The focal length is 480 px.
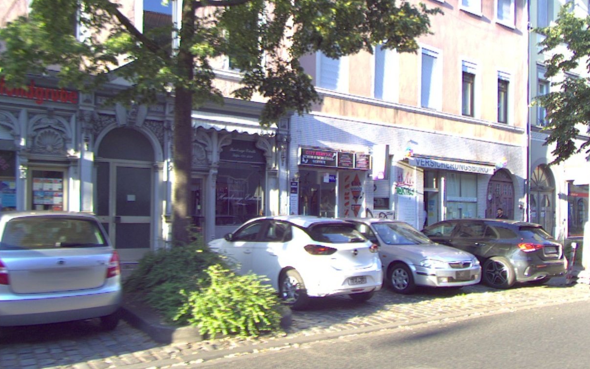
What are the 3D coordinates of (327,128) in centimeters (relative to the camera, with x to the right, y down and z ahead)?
(102, -174, 1589)

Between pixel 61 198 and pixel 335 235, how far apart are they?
287 inches

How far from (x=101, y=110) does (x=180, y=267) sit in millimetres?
6534

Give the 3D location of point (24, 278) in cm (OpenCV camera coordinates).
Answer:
(-299, 99, 499)

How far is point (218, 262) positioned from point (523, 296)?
566cm

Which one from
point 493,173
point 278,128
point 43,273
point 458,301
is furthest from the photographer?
point 493,173

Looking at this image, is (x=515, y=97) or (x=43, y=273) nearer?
(x=43, y=273)

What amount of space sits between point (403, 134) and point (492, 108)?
572 cm

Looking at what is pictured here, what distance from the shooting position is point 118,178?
12.1 meters

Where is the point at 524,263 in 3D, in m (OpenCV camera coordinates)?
(4.60, 1.55, 10.16)

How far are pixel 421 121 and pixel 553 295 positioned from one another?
10208mm

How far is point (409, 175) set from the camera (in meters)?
18.2

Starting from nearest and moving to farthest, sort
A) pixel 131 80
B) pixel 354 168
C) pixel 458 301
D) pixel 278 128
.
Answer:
pixel 131 80 → pixel 458 301 → pixel 278 128 → pixel 354 168

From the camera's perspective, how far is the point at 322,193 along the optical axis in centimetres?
1843

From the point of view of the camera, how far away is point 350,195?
1723 centimetres

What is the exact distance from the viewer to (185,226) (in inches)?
286

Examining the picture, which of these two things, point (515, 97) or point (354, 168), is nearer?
point (354, 168)

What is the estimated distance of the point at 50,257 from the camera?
5.16 meters

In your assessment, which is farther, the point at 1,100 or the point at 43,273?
the point at 1,100

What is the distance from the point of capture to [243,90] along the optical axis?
8714 mm

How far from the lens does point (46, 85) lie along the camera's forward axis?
35.1ft

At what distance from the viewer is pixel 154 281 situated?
659 cm

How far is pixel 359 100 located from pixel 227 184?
5.55 meters
